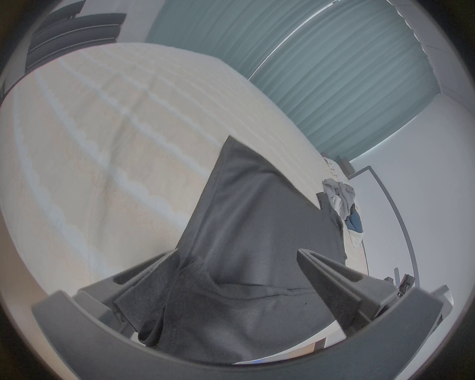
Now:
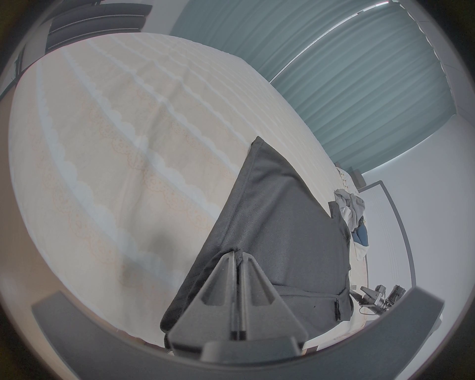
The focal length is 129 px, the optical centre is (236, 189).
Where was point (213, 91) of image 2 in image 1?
[181, 95]
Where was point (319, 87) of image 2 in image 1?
[298, 79]
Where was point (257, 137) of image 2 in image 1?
[229, 137]
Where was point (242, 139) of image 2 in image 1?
[213, 140]
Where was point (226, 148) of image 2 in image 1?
[194, 152]
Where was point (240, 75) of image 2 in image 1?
[215, 75]
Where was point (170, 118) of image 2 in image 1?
[133, 129]
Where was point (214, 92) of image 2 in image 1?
[182, 95]
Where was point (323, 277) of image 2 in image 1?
hidden
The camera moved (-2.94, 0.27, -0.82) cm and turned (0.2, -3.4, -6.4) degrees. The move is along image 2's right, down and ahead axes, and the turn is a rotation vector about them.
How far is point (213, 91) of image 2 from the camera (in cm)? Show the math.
Match in image 1: (181, 95)
Lens distortion: too large to triangulate
Estimated depth ≈ 24.5 cm
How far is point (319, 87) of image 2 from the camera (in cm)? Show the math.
Match in image 1: (298, 79)
Lens distortion: too large to triangulate
Estimated depth ≈ 98.5 cm
